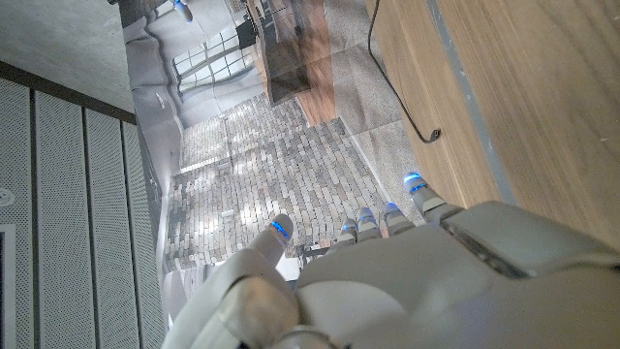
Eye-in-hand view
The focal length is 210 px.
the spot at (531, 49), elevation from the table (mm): 0
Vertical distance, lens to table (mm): 123
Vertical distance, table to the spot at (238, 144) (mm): 439
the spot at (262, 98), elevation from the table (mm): 327
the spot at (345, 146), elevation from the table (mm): 139
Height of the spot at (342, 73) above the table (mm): 96
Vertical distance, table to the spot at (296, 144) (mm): 263
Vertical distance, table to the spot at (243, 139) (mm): 420
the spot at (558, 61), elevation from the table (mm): 0
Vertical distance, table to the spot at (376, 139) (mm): 61
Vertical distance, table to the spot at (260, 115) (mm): 348
